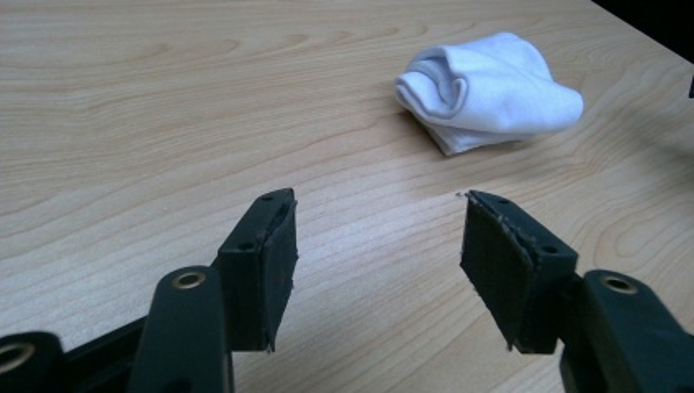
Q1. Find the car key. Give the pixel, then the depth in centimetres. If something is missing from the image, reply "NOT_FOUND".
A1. NOT_FOUND

Q2. Locate the cloth with one point. If something is missing from the image, reply "NOT_FOUND".
A2. x=486, y=90

Q3. Where along the depth axis is pixel x=599, y=357, counting from the camera, in centimetres? A rough figure will do. Digits only.
A3. 5

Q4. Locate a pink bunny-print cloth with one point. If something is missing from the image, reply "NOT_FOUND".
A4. NOT_FOUND

